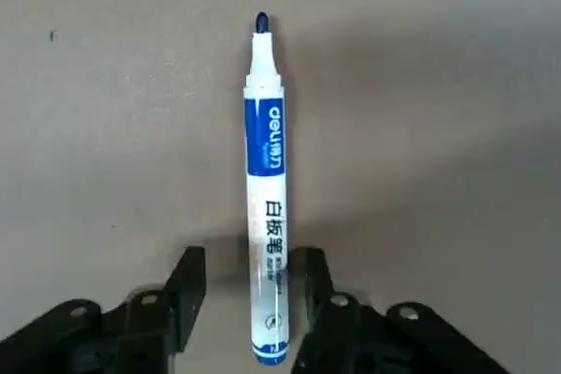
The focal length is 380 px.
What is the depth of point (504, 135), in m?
0.142
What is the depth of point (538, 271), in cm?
15.0
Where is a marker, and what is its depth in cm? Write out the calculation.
Location: (265, 113)
Edges: (247, 189), (286, 188)
Size in pixels = sqrt((286 - 247)^2 + (189 - 188)^2) = 39 px
Real size ≈ 1.4 cm
Depth = focal length * real size / size in pixels = 380 * 1.4 / 39 = 13.6 cm
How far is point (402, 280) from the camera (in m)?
0.154
